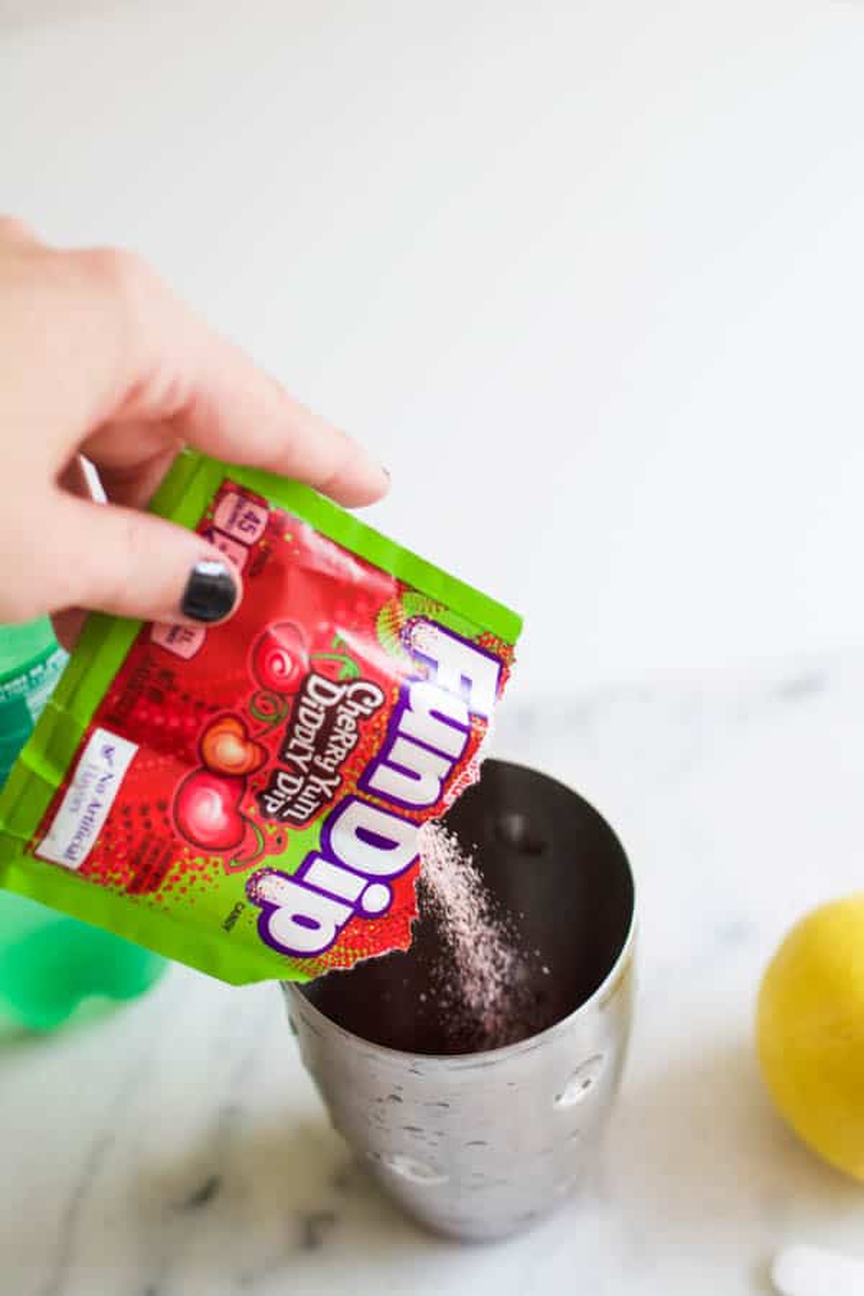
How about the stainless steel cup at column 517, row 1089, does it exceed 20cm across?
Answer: nope
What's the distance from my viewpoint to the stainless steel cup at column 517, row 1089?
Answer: 469mm
